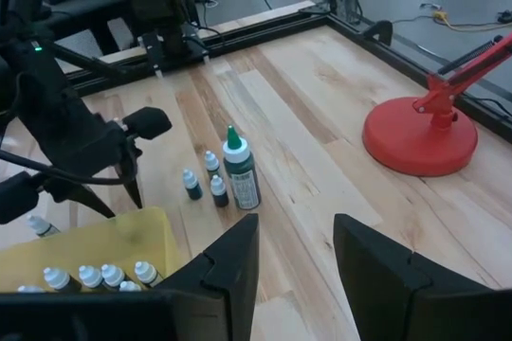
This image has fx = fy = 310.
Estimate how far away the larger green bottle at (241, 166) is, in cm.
35.6
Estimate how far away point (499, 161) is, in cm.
40.0
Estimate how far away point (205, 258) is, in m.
0.072
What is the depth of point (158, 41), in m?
0.691
